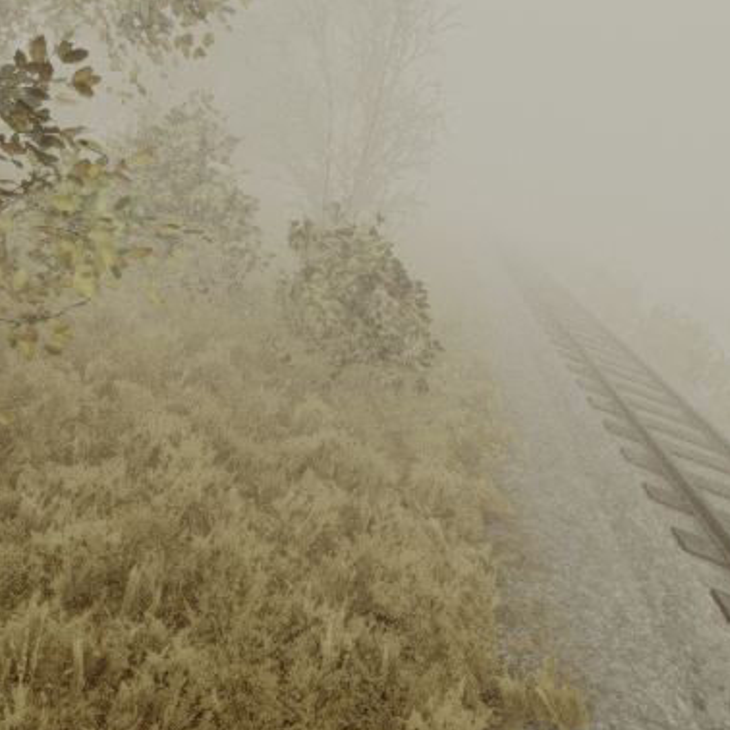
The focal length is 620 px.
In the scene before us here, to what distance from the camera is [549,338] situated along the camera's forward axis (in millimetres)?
14467

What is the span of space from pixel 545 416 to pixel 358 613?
17.9 ft

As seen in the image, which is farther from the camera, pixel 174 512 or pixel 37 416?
pixel 37 416

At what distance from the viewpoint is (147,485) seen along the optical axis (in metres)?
5.62

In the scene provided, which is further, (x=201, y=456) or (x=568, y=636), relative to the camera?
(x=201, y=456)

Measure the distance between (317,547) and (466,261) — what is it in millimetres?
20794

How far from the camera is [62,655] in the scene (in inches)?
144

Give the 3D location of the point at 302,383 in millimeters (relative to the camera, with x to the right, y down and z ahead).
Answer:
(-855, 192, 8211)

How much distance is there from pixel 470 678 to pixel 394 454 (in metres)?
3.51

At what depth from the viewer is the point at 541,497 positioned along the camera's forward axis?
693 centimetres

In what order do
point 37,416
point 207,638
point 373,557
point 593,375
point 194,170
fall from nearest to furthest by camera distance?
point 207,638
point 373,557
point 37,416
point 194,170
point 593,375

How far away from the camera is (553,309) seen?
61.2 feet

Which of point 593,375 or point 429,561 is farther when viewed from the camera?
point 593,375

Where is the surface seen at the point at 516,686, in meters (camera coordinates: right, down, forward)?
(0.94, 1.99, 4.30)

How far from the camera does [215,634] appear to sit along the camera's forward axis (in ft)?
13.4

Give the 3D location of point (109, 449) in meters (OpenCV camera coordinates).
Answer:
(-2.30, 0.72, 5.51)

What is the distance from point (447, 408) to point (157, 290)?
474 centimetres

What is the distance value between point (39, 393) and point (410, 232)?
26809 millimetres

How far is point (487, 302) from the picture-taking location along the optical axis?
17552mm

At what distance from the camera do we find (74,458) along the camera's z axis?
546cm

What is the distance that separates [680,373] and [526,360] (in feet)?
21.2

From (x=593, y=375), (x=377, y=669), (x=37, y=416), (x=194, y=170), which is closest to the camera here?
(x=377, y=669)
